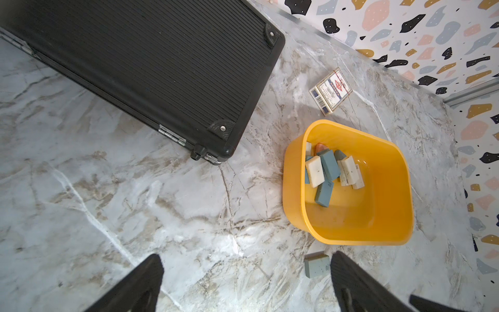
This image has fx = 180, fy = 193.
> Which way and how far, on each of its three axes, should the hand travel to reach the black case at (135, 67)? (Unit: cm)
Looks like 11.2cm left, 8.8cm up and 13.5cm forward.
